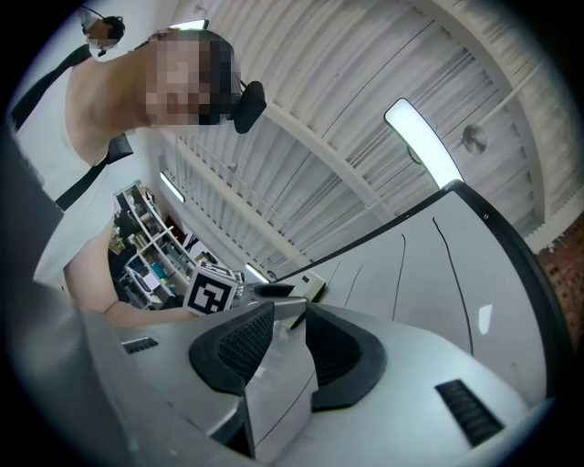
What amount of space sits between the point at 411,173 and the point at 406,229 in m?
1.355

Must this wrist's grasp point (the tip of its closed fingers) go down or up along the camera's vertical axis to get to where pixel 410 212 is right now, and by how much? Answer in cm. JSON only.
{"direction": "up", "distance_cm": 8.9}

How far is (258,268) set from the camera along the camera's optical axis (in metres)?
3.639

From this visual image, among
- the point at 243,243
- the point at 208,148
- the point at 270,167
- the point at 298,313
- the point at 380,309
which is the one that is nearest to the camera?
the point at 380,309

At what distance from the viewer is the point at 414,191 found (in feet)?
3.529

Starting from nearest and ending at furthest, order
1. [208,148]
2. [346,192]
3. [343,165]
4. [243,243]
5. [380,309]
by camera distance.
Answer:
[380,309] → [343,165] → [346,192] → [208,148] → [243,243]

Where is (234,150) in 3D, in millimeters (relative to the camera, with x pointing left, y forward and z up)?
(858, 1869, 1225)

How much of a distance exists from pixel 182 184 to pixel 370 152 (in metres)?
4.568

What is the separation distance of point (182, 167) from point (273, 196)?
2.865 metres

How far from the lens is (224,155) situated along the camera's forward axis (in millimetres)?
2010

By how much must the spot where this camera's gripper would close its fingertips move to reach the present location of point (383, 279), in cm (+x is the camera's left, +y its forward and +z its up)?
(-14.8, 7.2, -2.2)

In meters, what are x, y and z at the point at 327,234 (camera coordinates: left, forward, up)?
(-0.533, 1.968, -0.069)

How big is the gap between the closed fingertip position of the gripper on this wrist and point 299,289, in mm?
169

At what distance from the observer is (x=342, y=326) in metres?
0.065

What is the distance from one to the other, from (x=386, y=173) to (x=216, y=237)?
405.9 centimetres

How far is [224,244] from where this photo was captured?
3.682 metres

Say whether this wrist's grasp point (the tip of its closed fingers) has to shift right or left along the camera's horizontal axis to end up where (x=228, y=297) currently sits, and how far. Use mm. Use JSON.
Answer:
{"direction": "left", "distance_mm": 76}

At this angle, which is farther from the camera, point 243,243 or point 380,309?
point 243,243

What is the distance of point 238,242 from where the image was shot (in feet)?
11.514

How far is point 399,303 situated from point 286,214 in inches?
80.33

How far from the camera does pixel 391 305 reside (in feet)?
0.445

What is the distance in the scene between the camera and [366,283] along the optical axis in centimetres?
20.4

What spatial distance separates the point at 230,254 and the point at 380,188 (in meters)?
3.818

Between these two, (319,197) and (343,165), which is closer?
(343,165)

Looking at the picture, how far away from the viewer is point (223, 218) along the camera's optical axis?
3184 mm

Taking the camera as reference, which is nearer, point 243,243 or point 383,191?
point 383,191

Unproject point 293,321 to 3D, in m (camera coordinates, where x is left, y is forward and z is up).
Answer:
(-0.006, 0.253, -0.189)
